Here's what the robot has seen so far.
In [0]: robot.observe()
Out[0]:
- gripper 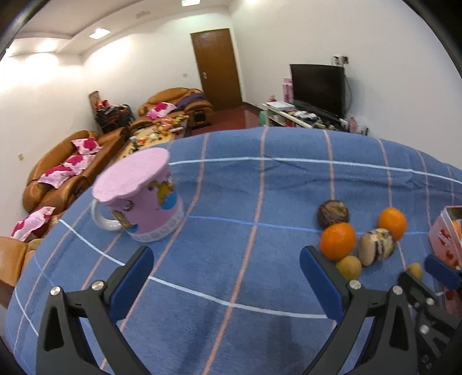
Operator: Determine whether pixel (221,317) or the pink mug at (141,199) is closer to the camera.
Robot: pixel (221,317)
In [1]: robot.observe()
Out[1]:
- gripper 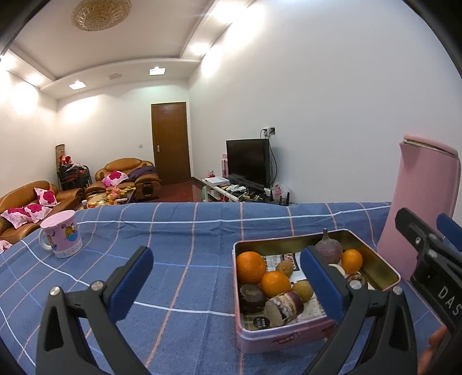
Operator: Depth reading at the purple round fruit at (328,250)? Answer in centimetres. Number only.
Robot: 21.3
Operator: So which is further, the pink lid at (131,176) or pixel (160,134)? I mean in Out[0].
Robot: pixel (160,134)
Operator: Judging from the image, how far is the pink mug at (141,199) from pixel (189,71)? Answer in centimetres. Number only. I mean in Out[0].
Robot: 413.3
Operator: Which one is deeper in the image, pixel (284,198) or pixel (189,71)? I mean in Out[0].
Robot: pixel (189,71)
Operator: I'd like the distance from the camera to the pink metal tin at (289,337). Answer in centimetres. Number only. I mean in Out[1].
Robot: 11.1
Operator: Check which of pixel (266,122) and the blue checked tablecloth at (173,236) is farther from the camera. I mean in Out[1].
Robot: pixel (266,122)
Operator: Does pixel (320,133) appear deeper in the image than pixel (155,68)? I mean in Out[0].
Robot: no
